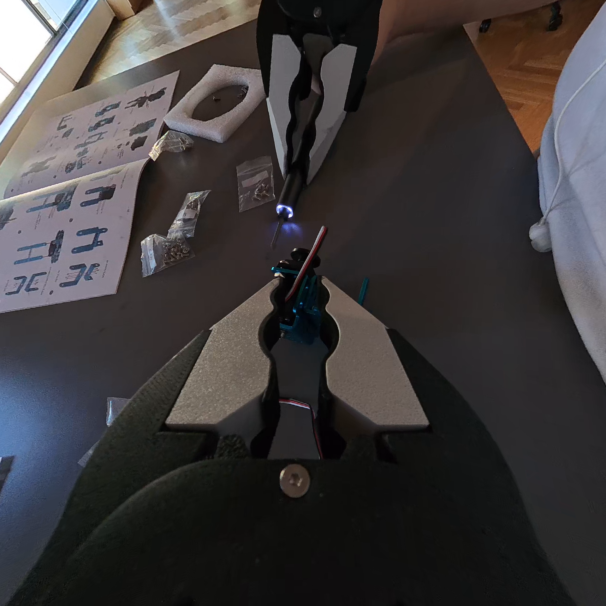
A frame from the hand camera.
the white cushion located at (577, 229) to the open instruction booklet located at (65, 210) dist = 503 mm
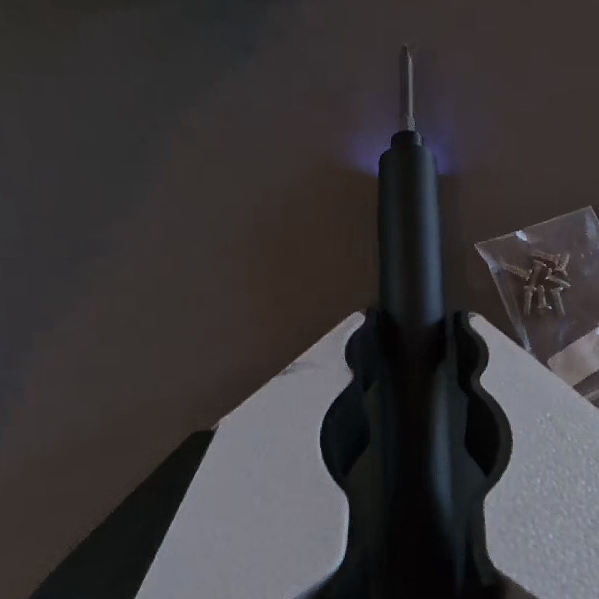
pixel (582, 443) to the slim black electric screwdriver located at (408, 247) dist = 76 mm
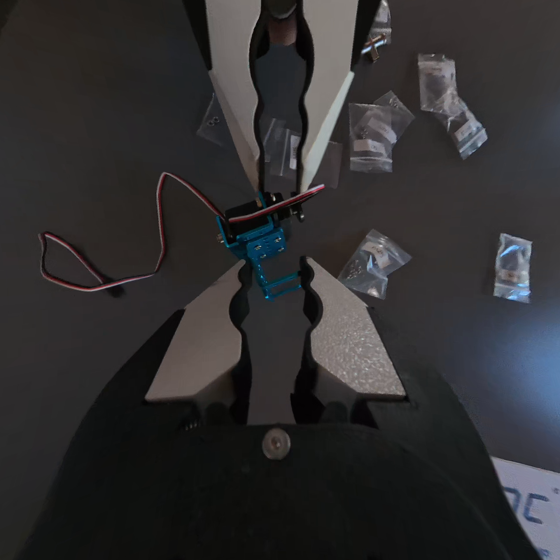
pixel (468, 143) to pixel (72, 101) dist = 349 mm
